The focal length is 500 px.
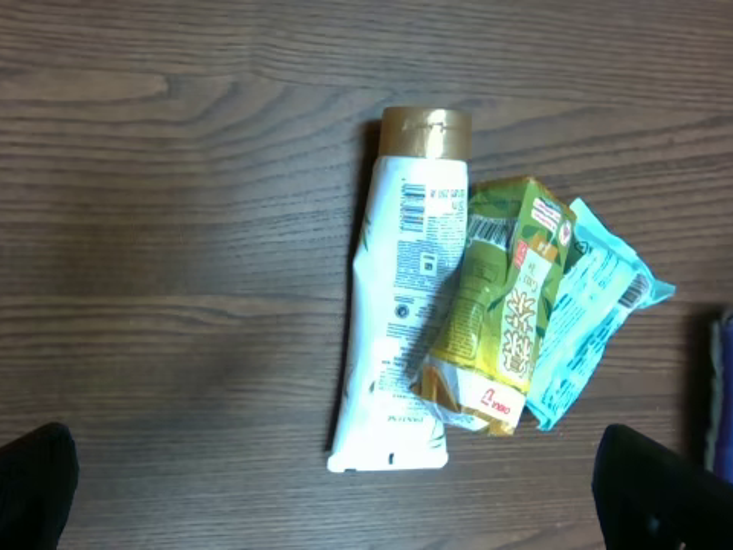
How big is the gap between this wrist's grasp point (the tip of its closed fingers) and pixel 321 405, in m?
0.213

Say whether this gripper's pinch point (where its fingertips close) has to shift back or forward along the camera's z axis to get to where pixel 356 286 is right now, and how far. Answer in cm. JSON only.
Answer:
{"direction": "forward", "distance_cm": 19.2}

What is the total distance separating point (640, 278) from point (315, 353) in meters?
0.203

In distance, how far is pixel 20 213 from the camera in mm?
253

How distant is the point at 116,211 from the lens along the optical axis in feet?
0.868

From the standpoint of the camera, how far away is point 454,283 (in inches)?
10.52

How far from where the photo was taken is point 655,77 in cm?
34.0

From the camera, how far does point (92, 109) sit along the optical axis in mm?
258

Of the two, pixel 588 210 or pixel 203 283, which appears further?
pixel 588 210

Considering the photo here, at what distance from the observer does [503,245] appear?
26.2cm

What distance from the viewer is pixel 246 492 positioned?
29.4cm

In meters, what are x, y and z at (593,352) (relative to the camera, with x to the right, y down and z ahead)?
(0.136, 0.047, 0.310)

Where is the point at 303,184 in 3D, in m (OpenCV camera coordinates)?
(-0.038, -0.053, 0.289)

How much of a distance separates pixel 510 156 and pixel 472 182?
0.099 ft

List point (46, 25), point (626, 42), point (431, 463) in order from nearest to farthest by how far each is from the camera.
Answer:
point (46, 25) < point (431, 463) < point (626, 42)

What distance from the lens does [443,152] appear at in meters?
0.261

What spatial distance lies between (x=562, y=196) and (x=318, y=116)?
6.50 inches

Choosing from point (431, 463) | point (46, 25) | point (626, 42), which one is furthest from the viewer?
point (626, 42)

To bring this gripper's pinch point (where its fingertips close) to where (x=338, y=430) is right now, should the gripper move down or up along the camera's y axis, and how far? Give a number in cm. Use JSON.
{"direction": "down", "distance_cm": 5.7}

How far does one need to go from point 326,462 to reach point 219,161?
0.192 metres

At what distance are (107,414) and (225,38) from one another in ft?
0.733

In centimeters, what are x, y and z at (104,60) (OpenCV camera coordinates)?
(-14.2, -11.7, 25.8)

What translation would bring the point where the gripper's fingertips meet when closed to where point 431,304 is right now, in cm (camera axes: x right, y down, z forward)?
(4.3, -1.8, 17.7)

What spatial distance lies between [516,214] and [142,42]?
22.2 centimetres

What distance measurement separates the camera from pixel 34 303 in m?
0.258

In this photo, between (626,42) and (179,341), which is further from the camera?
(626,42)

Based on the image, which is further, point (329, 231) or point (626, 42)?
point (626, 42)
